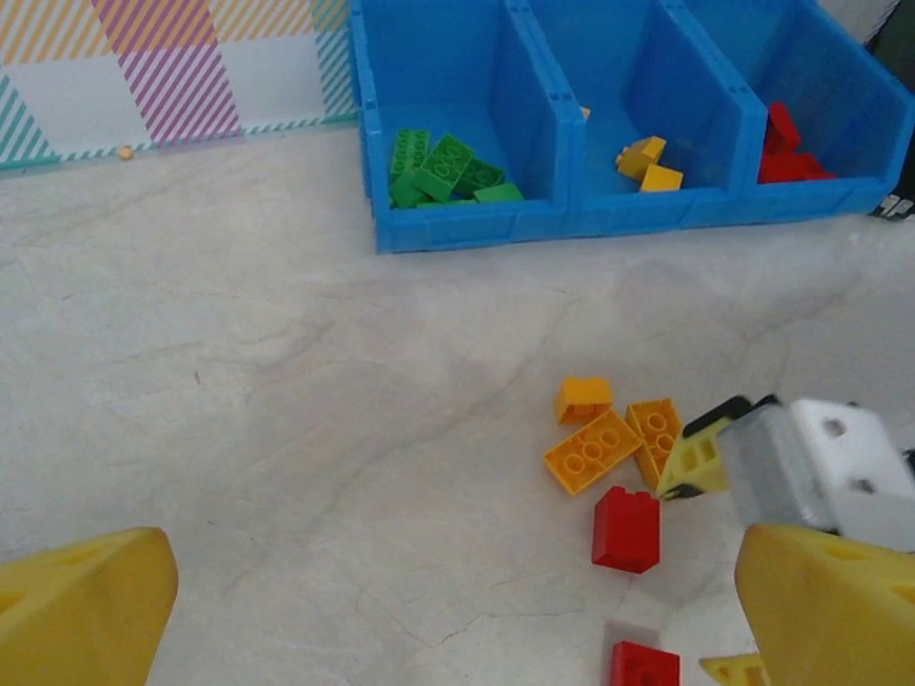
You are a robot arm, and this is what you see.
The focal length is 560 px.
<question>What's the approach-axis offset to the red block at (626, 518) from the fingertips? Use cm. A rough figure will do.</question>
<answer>19 centimetres</answer>
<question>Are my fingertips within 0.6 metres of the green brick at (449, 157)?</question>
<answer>Yes</answer>
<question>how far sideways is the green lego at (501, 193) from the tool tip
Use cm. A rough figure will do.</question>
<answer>4 centimetres to the right</answer>
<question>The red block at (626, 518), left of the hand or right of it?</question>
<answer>Right</answer>
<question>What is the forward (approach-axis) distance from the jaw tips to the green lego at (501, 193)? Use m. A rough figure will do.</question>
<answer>0.42 metres</answer>
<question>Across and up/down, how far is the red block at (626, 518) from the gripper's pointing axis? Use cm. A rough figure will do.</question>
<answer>11 centimetres to the right, then 17 centimetres down</answer>
